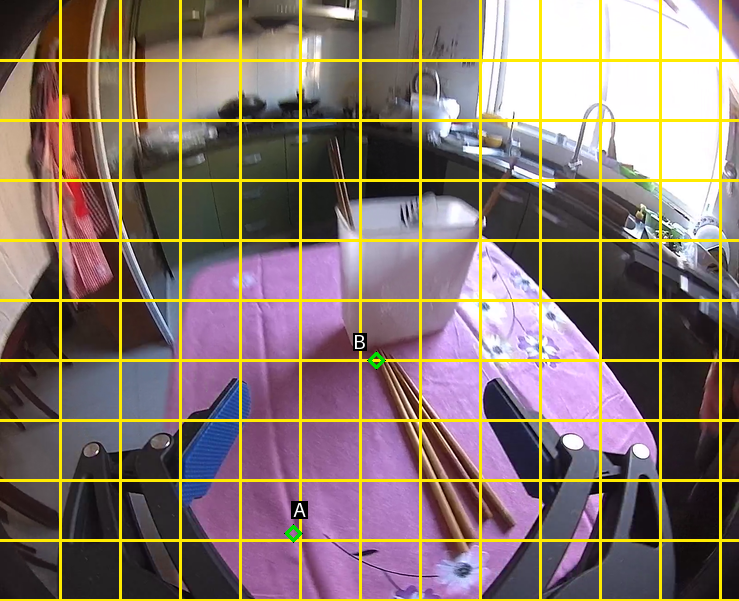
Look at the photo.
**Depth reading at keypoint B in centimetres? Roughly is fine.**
33

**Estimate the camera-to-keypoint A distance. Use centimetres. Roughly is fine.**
18

